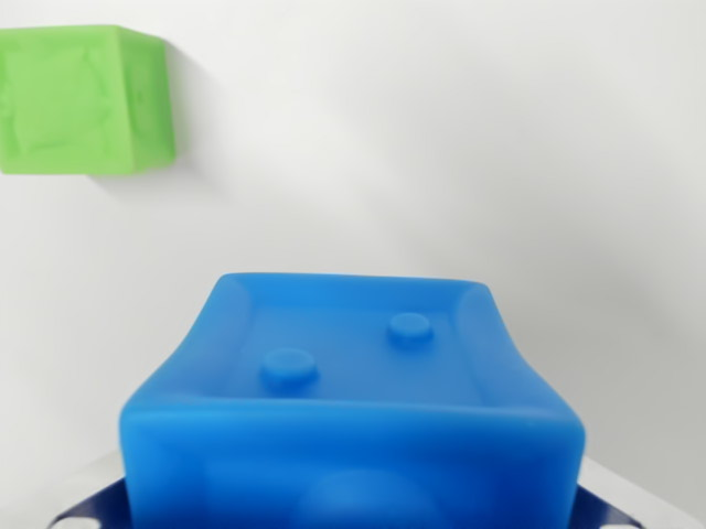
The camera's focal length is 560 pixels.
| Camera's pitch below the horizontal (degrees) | 74° |
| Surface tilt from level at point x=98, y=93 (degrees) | 1° |
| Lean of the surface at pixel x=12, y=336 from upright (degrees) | 90° |
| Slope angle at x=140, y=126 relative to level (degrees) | 90° |
